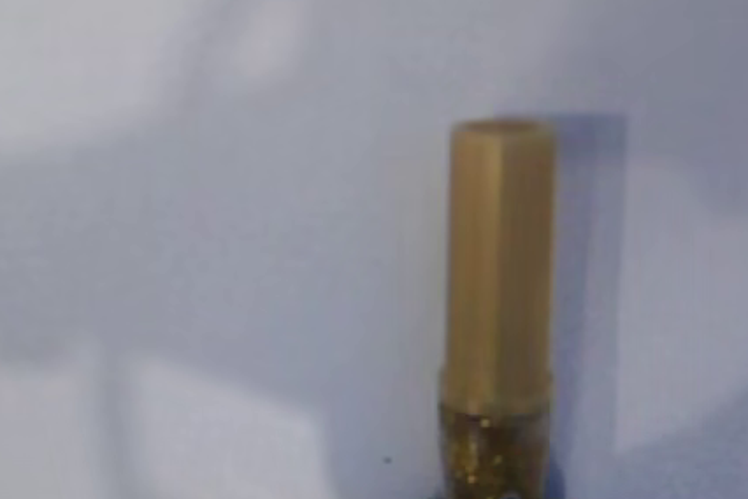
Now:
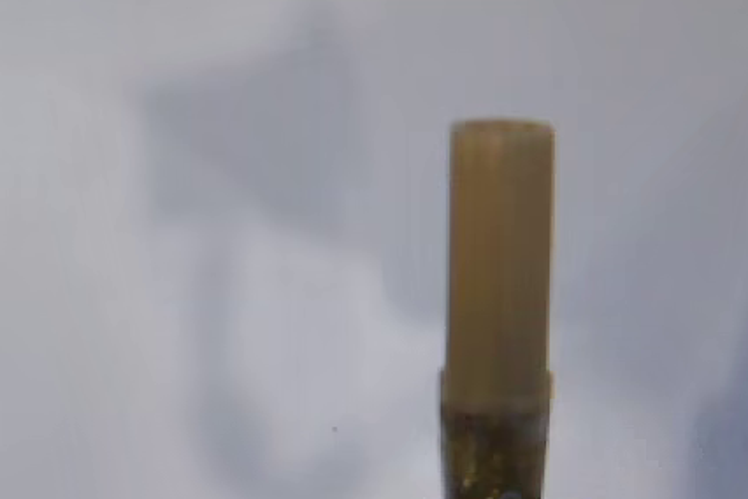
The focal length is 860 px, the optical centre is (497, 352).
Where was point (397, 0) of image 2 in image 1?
out of view
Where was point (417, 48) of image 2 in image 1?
out of view
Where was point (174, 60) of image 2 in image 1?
out of view
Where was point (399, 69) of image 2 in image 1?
out of view
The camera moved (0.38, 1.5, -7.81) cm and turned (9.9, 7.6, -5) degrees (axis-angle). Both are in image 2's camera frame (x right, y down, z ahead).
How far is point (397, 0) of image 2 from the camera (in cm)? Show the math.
Same point in image 1: out of view, so can't triangulate
Estimated depth: about 16.9 cm
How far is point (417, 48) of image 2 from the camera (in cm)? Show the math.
Same point in image 1: out of view, so can't triangulate
Estimated depth: about 17.1 cm
